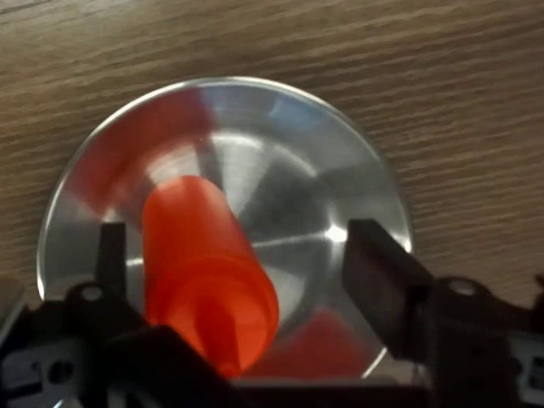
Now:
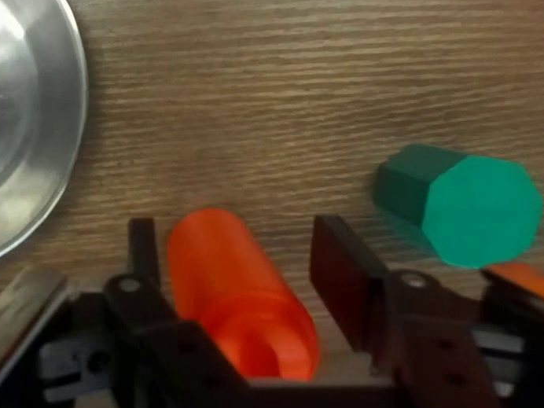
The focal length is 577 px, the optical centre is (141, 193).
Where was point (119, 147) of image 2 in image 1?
hidden
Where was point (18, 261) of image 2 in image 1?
hidden
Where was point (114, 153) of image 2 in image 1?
hidden
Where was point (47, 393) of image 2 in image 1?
on the gripper
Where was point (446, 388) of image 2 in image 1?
on the gripper
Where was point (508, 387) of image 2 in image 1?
on the gripper
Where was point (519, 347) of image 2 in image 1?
on the gripper
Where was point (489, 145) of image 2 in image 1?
out of view
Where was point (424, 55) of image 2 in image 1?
out of view
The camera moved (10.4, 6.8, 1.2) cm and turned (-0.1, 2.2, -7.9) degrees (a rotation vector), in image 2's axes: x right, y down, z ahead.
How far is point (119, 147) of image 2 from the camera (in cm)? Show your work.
Same point in image 1: hidden, so can't triangulate
Depth by eye: about 23.7 cm
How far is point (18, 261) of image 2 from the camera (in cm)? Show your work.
Same point in image 1: hidden, so can't triangulate
Depth by eye: about 24.6 cm
